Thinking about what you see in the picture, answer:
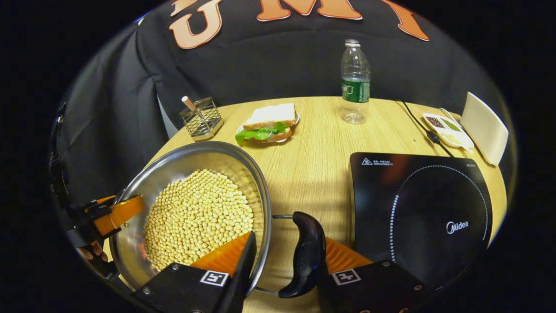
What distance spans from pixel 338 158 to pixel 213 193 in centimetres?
21.4

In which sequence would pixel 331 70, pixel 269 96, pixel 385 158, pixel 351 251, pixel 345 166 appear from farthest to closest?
pixel 269 96, pixel 331 70, pixel 345 166, pixel 385 158, pixel 351 251

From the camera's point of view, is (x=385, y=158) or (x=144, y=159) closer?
(x=385, y=158)

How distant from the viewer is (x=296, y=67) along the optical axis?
51.9cm

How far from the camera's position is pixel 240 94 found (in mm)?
662

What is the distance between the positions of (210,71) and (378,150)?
69.3 cm

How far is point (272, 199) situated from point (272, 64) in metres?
0.56

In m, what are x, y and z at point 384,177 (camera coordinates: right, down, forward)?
(0.129, 0.024, 0.164)

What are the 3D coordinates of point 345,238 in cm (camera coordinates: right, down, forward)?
(8.0, 10.4, 15.3)

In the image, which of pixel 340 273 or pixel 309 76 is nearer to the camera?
pixel 340 273

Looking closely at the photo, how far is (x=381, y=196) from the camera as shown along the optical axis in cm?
14.6

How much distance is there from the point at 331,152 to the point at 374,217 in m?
0.17

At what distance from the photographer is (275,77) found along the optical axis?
57.1 centimetres

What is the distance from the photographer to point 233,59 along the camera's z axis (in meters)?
0.53

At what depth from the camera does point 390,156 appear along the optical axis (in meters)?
0.19

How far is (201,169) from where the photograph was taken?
0.829 ft

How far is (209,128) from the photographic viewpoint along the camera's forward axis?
1.441 ft

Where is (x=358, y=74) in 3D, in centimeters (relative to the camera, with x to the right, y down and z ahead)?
(16.0, -19.3, 25.8)

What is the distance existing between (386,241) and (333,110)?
0.39 meters

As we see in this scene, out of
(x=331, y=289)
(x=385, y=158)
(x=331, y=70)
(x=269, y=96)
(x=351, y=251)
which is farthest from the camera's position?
(x=269, y=96)

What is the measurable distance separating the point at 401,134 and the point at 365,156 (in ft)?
0.61

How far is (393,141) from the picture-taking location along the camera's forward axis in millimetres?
269

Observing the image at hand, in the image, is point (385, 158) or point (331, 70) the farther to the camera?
point (331, 70)
